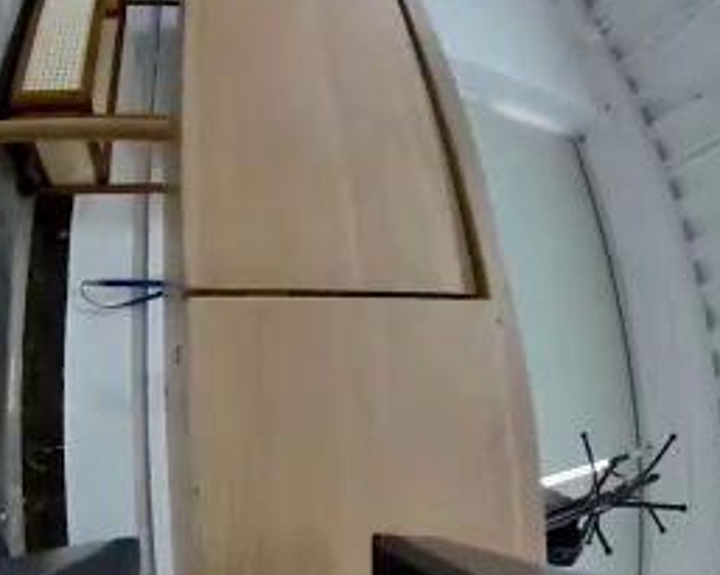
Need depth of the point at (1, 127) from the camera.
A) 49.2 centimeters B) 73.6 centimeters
A)
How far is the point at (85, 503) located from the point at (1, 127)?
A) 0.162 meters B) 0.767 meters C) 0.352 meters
B)
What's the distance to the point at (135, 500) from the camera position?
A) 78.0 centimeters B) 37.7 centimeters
A)
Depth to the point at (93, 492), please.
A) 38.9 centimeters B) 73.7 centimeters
B)
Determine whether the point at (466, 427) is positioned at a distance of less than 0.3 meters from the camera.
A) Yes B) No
A)
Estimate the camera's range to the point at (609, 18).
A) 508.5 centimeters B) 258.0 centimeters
B)
